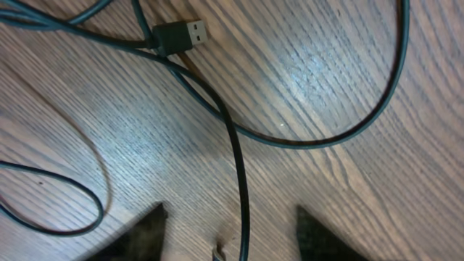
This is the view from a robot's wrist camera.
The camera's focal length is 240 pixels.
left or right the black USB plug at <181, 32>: Left.
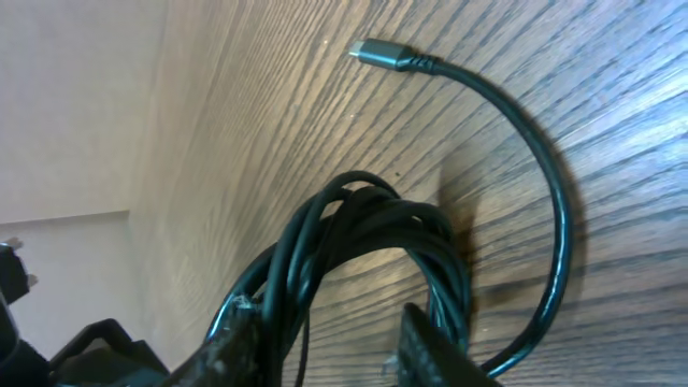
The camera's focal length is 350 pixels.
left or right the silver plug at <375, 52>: Right.
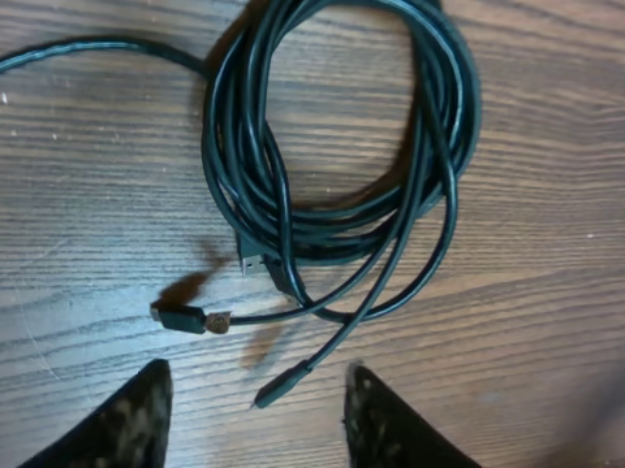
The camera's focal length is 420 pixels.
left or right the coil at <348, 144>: Right.
